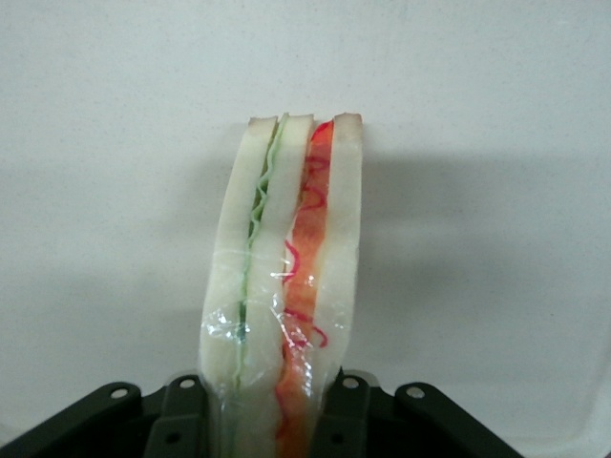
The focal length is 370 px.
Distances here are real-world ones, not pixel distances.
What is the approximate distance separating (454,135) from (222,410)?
0.15 metres

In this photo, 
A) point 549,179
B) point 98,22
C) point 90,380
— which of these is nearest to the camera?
point 98,22

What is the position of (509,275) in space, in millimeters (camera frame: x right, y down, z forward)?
(104, 21, 191)

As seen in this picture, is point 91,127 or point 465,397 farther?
point 465,397

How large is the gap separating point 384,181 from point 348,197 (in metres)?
0.06

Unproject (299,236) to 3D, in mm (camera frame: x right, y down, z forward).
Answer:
(-3, 1, 118)

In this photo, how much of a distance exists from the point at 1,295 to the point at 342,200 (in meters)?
0.19

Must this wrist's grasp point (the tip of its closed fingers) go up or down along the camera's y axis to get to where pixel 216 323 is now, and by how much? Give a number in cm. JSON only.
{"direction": "up", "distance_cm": 2.5}

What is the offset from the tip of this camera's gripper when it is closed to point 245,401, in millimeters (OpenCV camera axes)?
(-6, -3, -54)

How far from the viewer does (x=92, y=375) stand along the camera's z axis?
20.8 centimetres

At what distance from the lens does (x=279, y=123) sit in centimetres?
15.0

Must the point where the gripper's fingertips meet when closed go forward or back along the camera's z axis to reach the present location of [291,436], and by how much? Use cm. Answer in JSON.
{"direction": "back", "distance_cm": 5.4}

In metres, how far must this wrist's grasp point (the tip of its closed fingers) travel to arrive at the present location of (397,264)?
0.07

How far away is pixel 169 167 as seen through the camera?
17.2 centimetres

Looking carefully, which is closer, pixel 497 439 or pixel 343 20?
pixel 497 439

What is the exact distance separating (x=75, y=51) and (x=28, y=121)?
39 millimetres

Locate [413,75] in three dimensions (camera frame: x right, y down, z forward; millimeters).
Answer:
(46, -69, 160)

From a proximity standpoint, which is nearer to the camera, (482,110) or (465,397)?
(482,110)

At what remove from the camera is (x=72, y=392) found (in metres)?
0.21

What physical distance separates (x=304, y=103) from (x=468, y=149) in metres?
0.08

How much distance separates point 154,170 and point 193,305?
0.07 meters

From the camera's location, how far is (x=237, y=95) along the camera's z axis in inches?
6.39

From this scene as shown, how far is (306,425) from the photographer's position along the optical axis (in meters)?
0.11

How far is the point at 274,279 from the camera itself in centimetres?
11.4

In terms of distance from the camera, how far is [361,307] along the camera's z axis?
0.20 m

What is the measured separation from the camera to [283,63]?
0.16 meters

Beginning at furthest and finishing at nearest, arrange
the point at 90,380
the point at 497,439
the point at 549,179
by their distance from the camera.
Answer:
the point at 90,380 → the point at 549,179 → the point at 497,439
